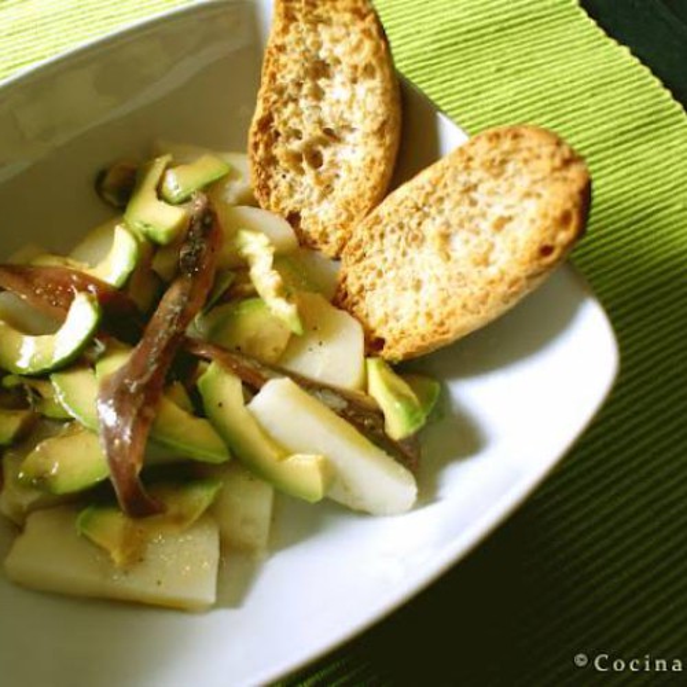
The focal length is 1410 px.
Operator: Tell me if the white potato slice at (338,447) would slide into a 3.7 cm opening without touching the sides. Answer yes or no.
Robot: Yes
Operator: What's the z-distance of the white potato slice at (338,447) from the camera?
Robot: 38.7 cm
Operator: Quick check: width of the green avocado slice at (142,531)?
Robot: 1.3 cm
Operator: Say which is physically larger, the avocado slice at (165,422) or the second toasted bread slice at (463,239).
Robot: The second toasted bread slice
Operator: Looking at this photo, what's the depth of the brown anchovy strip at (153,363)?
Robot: 38.7 cm
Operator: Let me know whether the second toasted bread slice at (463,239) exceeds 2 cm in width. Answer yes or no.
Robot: Yes
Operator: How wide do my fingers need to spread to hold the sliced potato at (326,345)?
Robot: 3.1 cm
